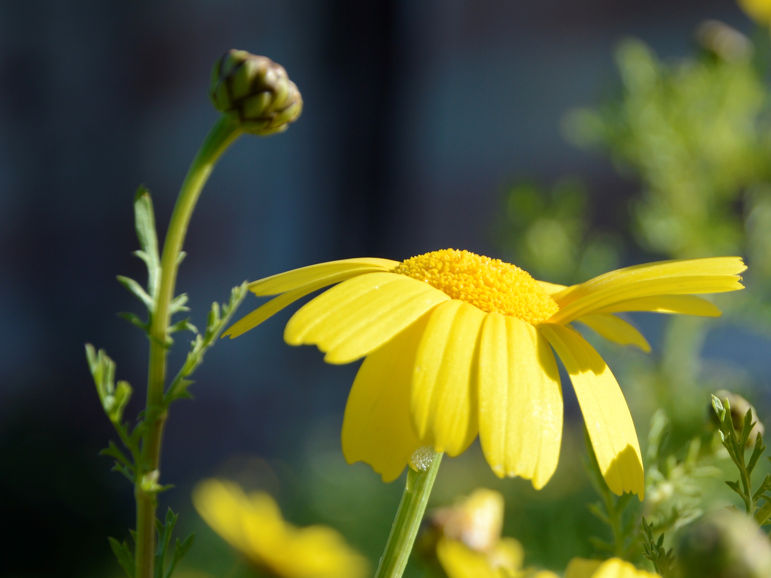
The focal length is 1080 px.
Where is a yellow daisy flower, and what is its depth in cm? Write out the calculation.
Position in the image: (482, 353)
Edge pixels: (224, 333), (717, 314)
Span in the image = sqrt((717 - 224)^2 + (333 - 314)^2) = 493 px
True span ≈ 4.3 cm
Distance from the camera = focal length * true span / span in the image = 1080 * 4.3 / 493 = 9.4 cm
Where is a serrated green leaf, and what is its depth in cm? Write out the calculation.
Position in the image: (147, 236)
Edge pixels: (140, 185), (154, 295)
Span in the image = sqrt((154 - 140)^2 + (295 - 185)^2) = 111 px
True span ≈ 1.0 cm
Distance from the camera = focal length * true span / span in the image = 1080 * 1.0 / 111 = 9.7 cm
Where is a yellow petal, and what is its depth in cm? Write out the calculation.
Position in the image: (657, 273)
Edge pixels: (552, 295), (743, 262)
Span in the image = sqrt((743 - 552)^2 + (295 - 262)^2) = 194 px
True span ≈ 1.8 cm
Distance from the camera = focal length * true span / span in the image = 1080 * 1.8 / 194 = 10.0 cm
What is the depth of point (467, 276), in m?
0.108
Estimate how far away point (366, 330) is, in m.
0.092
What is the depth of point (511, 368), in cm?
9.1
